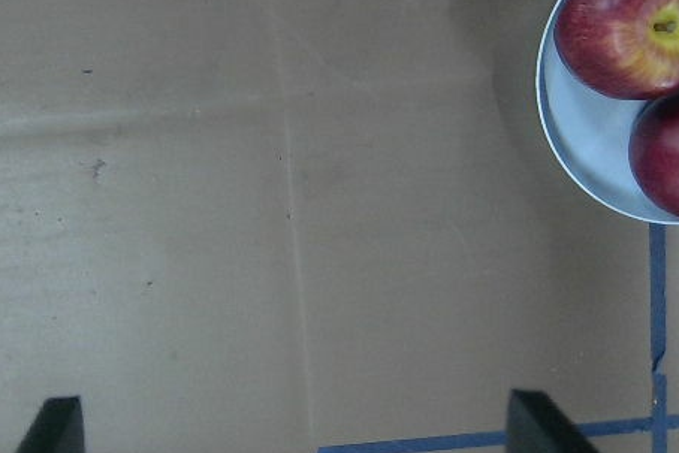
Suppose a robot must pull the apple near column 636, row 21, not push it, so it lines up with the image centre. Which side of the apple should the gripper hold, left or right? Left.
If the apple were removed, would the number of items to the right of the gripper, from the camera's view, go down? Yes.
